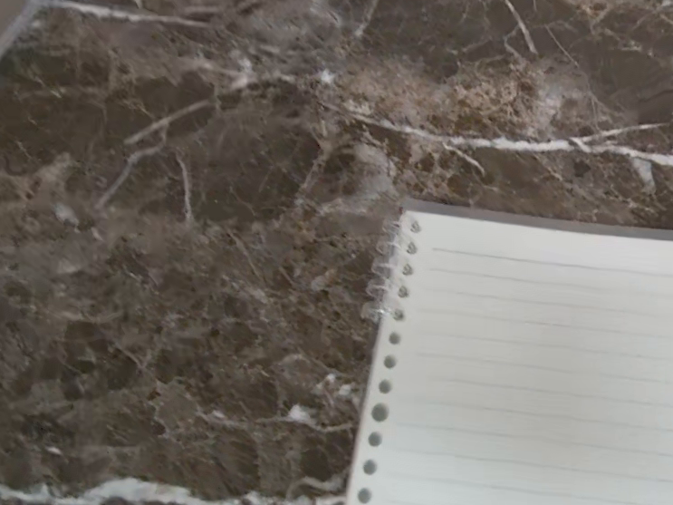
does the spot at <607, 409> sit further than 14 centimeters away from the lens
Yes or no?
Yes
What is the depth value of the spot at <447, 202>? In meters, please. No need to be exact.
0.28 meters.
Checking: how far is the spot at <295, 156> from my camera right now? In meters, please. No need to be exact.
Roughly 0.32 meters.
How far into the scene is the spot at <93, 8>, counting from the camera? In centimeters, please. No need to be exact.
Roughly 39 centimeters.
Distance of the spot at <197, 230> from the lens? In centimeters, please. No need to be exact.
Around 31 centimeters.
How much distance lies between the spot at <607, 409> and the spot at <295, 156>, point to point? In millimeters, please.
Best guess: 184 millimeters.
